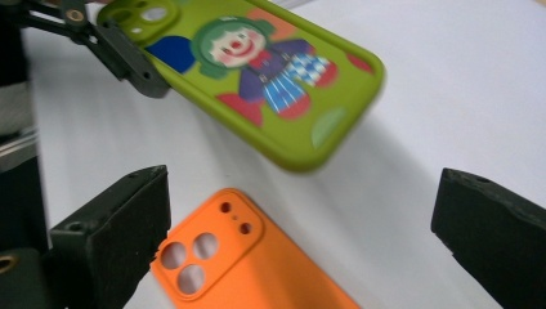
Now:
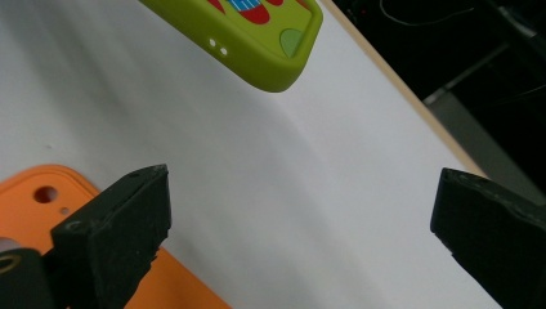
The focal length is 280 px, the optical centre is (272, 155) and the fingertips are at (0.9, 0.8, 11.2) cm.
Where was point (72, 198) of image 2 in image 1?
[240, 209]
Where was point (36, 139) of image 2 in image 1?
[221, 171]
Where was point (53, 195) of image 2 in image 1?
[230, 207]
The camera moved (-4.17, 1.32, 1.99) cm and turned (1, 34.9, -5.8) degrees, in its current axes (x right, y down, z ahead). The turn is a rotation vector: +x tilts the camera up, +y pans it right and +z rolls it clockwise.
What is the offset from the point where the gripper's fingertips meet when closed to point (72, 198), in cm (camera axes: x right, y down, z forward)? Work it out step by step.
In image 1: (240, 209)
Lens distortion: small
With the camera's turn undone = (240, 209) rotated by (-1, -34.9, 5.8) degrees = (16, 218)
Shift in x = 16 - 72 = -56 px
Pixels from centre = 16 - 272 = -256 px
Depth = (focal length * move right - pixels from centre * move ahead) / shift = (280 * (-4.17) - (-256) * 1.99) / (-56) = (-1167.6 - (-509.44)) / (-56) = -658.16 / (-56) = 11.8 cm
Right of the camera = (x - centre x) * depth / focal length = (72 - 272) * 11.8 / 280 = -8.4 cm
Down from the camera = (y - centre y) * depth / focal length = (198 - 155) * 11.8 / 280 = 1.8 cm
From the fingertips = (right, down, depth) - fingertips = (-8.4, 1.8, 11.8) - (0.9, 0.8, 11.2) = (-9.3, 1.0, 0.6) cm
Between the fingers? no
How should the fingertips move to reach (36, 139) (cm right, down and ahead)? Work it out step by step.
In image 1: (221, 171)
Lens distortion: too large to triangulate
Estimated depth ≈ 13.6 cm
Right of the camera = (x - centre x) * depth / focal length = (36 - 272) * 13.6 / 280 = -11.5 cm
Down from the camera = (y - centre y) * depth / focal length = (139 - 155) * 13.6 / 280 = -0.8 cm
From the fingertips = (right, down, depth) - fingertips = (-11.5, -0.8, 13.6) - (0.9, 0.8, 11.2) = (-12.4, -1.6, 2.4) cm
Between the fingers? no
